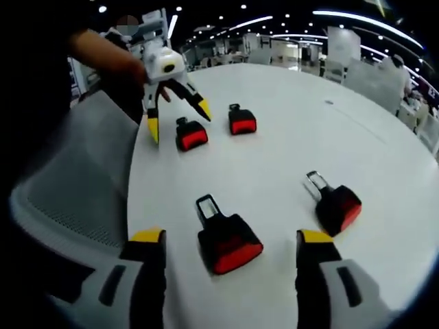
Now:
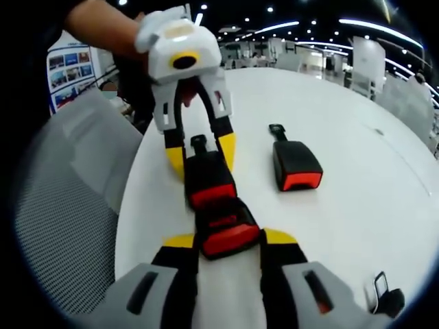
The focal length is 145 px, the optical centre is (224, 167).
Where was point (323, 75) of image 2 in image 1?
[299, 65]
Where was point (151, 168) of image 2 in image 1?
[151, 139]
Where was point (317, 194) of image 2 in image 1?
[257, 135]
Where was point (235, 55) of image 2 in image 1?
[210, 53]
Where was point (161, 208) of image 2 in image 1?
[160, 154]
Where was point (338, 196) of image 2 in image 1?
[273, 135]
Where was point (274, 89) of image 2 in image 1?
[240, 81]
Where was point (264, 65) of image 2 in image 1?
[239, 60]
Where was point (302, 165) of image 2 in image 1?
[242, 118]
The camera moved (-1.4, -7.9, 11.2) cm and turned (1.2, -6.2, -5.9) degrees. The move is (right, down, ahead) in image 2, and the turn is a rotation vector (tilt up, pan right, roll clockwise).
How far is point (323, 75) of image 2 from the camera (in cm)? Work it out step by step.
Match in image 1: (299, 65)
Lens distortion: too large to triangulate
Depth by eye: about 369.6 cm
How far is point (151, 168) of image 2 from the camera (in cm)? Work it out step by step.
Match in image 1: (151, 139)
Lens distortion: too large to triangulate
Depth by eye: about 21.8 cm
